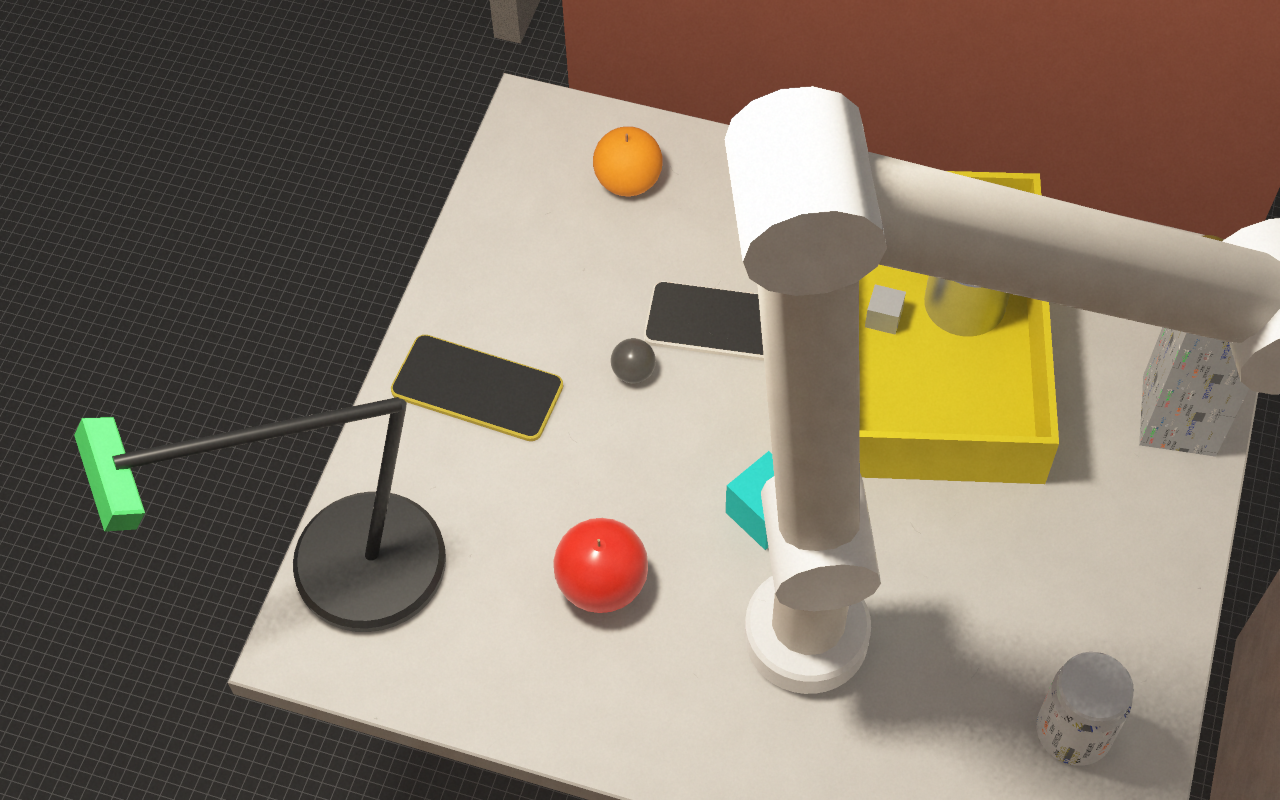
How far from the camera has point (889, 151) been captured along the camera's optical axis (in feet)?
7.342

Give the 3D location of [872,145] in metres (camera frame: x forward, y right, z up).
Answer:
(2.238, 0.276, 0.302)

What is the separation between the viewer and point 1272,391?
1287mm

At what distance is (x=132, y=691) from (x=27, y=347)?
1.983 ft

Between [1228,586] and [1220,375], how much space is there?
3.492ft

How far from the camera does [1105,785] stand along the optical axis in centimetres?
158.2

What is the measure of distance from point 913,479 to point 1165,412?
0.763 feet

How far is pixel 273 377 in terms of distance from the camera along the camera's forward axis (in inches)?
110.74

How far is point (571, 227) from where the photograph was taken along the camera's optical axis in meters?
1.891

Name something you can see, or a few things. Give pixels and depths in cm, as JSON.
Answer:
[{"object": "cube", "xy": [885, 309], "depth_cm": 179.3}, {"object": "jar", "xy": [1085, 708], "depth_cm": 151.0}]

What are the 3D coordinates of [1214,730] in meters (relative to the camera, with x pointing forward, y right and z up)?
(2.500, 0.761, -0.438)

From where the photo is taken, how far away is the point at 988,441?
1.669m

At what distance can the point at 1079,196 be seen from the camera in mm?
2201

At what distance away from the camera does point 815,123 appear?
1075mm

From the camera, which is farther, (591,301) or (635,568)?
(591,301)

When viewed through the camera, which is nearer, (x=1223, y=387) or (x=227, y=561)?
(x=1223, y=387)

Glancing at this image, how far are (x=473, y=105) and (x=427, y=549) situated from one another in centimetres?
151.8

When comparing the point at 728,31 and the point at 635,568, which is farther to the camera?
the point at 728,31
